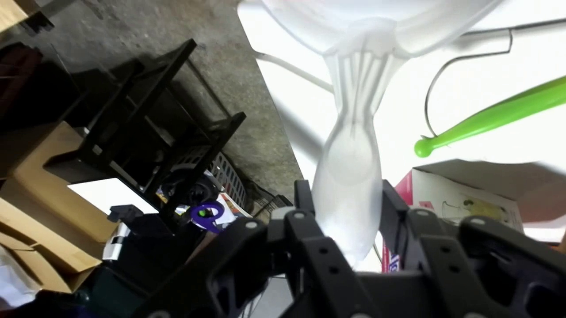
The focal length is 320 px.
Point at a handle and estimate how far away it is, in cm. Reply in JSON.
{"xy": [545, 96], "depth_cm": 24.1}
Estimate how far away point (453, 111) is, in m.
0.271
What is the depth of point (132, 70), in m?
1.457
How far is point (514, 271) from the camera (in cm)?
10.4
